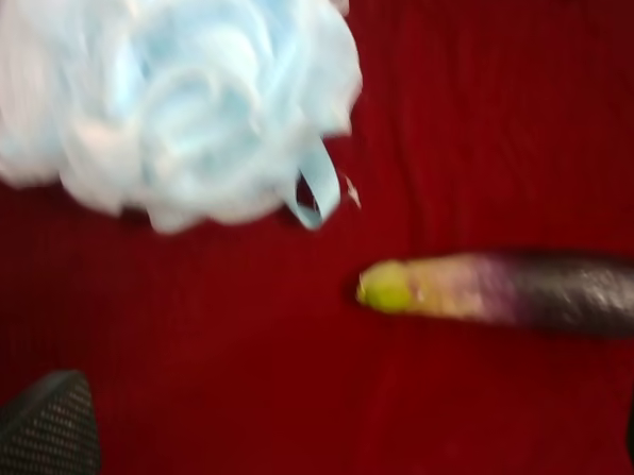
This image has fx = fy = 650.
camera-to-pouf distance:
24 cm
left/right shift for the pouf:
left 7 cm
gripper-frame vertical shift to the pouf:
up 3 cm
